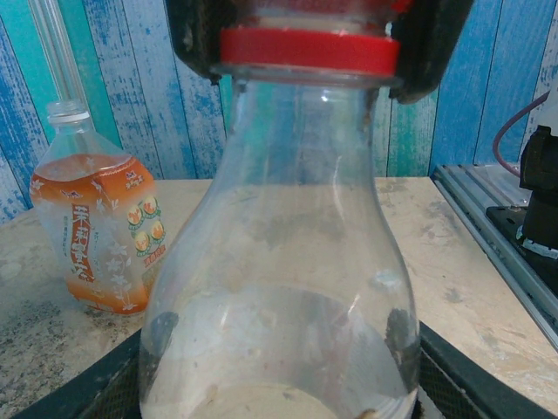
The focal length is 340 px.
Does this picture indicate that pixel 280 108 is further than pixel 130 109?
No

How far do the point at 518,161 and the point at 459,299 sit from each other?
0.456m

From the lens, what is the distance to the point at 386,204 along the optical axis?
1.725 ft

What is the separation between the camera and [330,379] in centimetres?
6.4

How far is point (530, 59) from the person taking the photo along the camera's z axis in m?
0.566

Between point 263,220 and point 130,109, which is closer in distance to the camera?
point 263,220

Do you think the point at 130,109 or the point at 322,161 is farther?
the point at 130,109

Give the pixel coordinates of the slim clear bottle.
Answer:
(288,262)

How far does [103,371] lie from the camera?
0.063m

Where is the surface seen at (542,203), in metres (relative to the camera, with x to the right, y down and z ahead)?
(0.276, -0.006, 0.354)

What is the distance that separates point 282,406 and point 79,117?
0.294m

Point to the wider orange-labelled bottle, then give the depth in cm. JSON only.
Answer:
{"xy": [96, 227], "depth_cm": 29.1}

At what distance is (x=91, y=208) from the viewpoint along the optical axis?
0.937 feet

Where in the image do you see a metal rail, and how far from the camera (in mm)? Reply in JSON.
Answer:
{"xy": [497, 236], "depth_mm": 422}

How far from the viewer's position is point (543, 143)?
322 millimetres

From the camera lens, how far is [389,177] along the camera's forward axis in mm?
625

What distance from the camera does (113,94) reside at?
27.56 inches

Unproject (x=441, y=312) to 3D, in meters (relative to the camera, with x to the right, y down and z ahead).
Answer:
(0.149, 0.095, 0.313)

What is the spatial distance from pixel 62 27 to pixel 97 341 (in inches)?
24.89
